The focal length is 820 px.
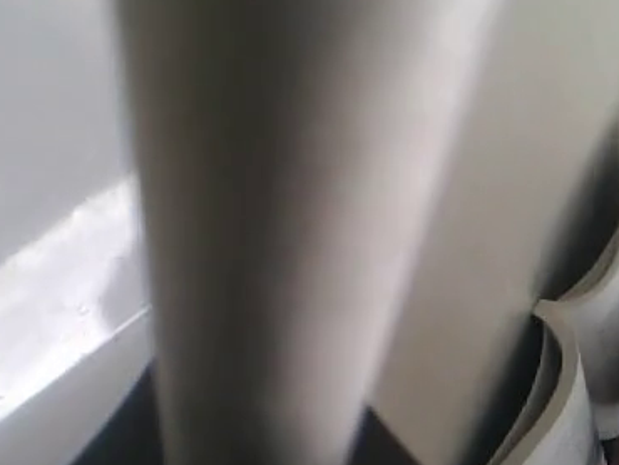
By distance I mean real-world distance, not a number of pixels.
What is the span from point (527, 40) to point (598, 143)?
0.130m

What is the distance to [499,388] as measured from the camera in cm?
42.7

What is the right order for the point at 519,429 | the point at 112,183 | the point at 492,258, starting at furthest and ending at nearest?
the point at 519,429, the point at 492,258, the point at 112,183

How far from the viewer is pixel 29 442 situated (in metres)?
0.176

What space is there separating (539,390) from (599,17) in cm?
18.5

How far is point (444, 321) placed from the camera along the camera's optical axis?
0.348 metres

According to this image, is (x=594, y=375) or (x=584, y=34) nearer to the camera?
(x=584, y=34)

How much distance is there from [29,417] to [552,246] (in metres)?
0.321

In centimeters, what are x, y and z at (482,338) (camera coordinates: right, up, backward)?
(7.8, -4.8, -38.9)

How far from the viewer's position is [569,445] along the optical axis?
452 mm

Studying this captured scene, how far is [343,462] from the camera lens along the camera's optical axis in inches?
3.38

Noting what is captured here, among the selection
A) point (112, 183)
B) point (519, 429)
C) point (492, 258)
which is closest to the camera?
point (112, 183)

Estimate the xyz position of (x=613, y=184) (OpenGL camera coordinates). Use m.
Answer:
(0.175, 0.028, -0.494)

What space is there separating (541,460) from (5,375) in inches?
12.44

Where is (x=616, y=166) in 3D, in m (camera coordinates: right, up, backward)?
(0.175, 0.039, -0.491)

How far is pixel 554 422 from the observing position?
41.5 centimetres

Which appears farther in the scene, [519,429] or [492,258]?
[519,429]

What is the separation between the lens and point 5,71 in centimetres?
14.8

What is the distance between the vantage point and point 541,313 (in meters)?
0.437

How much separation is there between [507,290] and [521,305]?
2.5 centimetres

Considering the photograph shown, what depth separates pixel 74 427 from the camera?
7.27 inches
